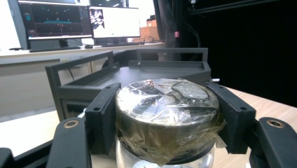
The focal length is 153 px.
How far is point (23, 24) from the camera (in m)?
1.448
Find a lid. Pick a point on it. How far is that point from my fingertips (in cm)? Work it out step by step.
Where the fingertips would meet: pixel (161, 94), depth ≈ 11.4 cm
Lid: pixel (167, 115), depth ≈ 7.3 cm
Forward = object depth - fingertip depth = 7.3 - 11.4 = -4.1 cm
Right of the fingertips ≈ 0.0 cm
Down from the fingertips ≈ 0.8 cm
Distance = √(forward² + right² + down²) = √((-4.1)² + 0.0² + 0.8²) = 4.2 cm
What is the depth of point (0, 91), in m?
1.240
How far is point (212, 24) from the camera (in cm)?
150.0
